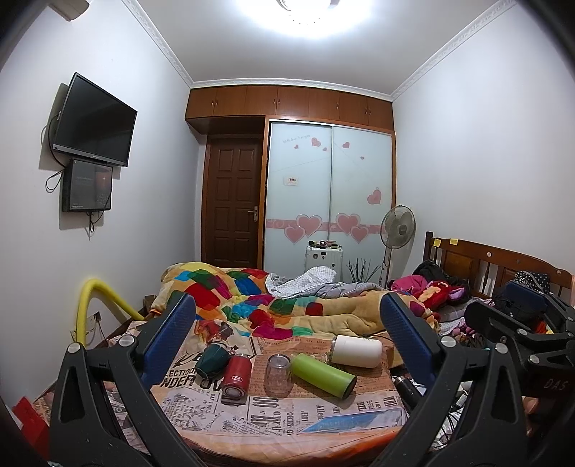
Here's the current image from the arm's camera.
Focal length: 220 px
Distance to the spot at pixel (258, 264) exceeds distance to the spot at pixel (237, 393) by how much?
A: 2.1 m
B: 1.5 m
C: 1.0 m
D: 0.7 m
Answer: A: 2.1 m
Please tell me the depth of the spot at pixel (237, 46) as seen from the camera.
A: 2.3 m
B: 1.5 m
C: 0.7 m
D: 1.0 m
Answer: B: 1.5 m
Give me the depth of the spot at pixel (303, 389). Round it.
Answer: 0.4 m
